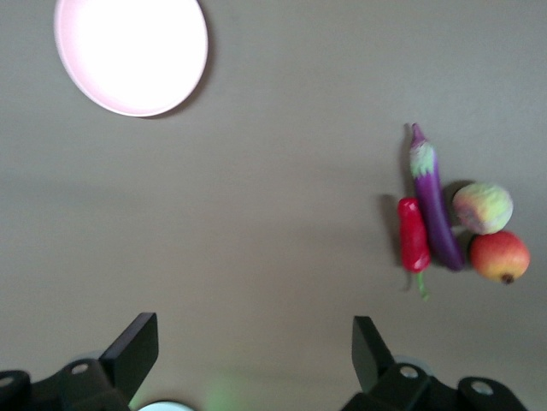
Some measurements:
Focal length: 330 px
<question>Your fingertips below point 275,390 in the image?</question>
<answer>no</answer>
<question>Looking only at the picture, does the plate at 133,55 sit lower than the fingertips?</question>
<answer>no</answer>
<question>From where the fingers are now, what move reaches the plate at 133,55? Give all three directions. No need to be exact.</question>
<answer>left 19 cm, then up 25 cm, then forward 32 cm</answer>
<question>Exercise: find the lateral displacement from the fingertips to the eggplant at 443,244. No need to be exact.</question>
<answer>right 27 cm</answer>
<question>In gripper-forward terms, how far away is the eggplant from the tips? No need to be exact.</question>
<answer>35 cm</answer>
